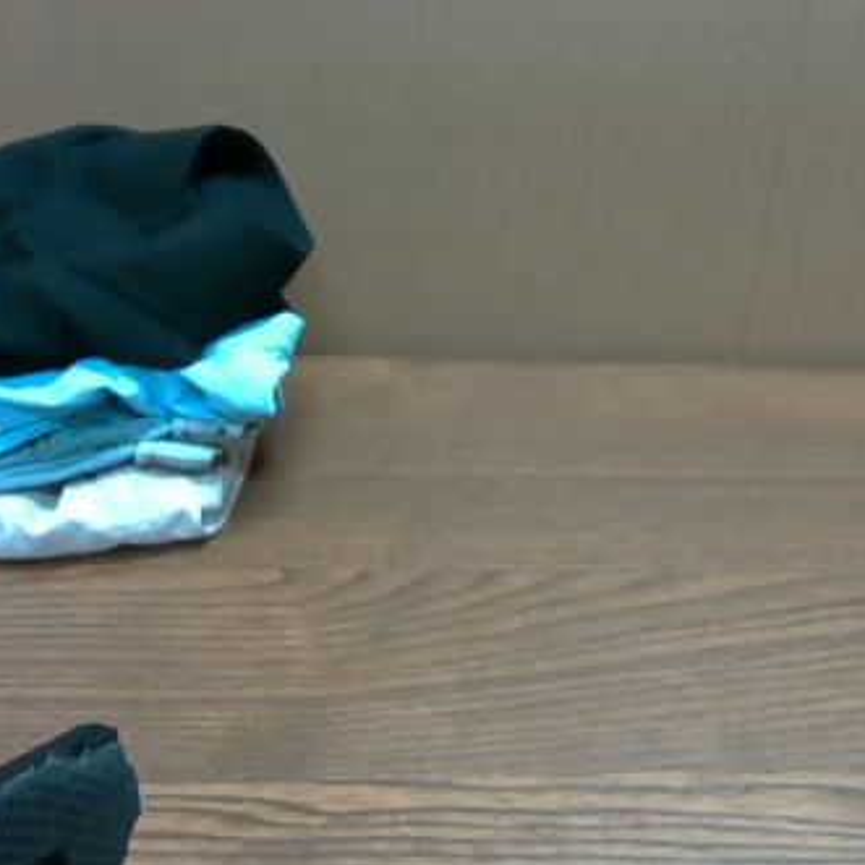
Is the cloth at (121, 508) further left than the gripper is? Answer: Yes
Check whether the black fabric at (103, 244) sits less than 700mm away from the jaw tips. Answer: Yes
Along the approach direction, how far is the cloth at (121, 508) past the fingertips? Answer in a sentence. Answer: For the fingertips to be even with the cloth at (121, 508), the arm must advance 270mm.
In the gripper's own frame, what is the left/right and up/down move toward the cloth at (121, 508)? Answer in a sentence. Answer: Aligning the claw with the cloth at (121, 508) in gripper coordinates takes 191mm to the left and 113mm down.
